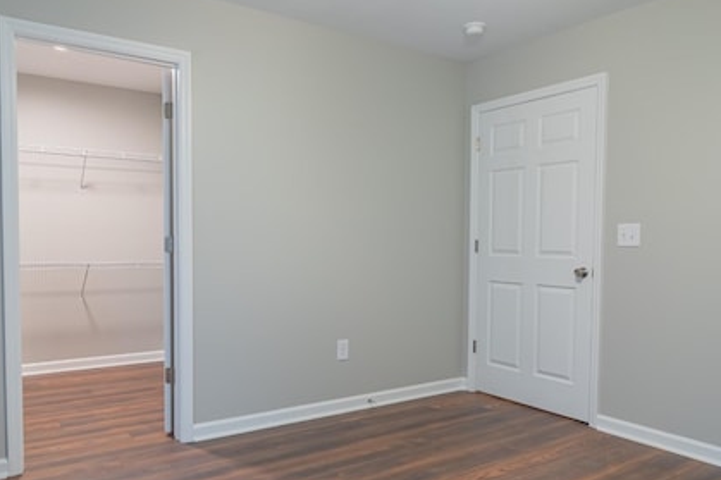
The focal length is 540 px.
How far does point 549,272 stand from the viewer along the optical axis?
3.41 meters

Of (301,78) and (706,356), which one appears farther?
(301,78)

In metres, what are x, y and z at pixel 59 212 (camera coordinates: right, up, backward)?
(-2.51, 0.23, -4.36)

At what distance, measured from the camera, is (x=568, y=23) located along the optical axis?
3.24 m

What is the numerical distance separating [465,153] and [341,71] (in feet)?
3.71

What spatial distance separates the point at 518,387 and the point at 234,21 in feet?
9.40

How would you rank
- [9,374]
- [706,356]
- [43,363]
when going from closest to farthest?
1. [9,374]
2. [706,356]
3. [43,363]

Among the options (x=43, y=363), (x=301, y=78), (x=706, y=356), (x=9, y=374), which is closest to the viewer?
(x=9, y=374)

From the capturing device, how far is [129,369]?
4432 millimetres

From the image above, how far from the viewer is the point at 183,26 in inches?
111

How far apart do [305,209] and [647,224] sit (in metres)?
1.89

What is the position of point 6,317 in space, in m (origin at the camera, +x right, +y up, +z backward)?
(-1.59, -0.35, -2.31)

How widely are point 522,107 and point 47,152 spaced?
12.0 ft

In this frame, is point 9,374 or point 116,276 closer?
point 9,374

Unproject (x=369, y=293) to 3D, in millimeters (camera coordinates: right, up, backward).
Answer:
(51, -353, -3507)

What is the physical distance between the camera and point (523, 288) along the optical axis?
11.7ft

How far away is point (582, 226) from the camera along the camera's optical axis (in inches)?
128

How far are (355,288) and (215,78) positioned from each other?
150 centimetres

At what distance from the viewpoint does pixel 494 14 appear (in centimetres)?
312

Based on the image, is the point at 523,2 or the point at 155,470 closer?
the point at 155,470

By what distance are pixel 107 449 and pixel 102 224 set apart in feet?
8.05

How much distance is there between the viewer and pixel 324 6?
3.00 meters

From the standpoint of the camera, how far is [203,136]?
2865mm
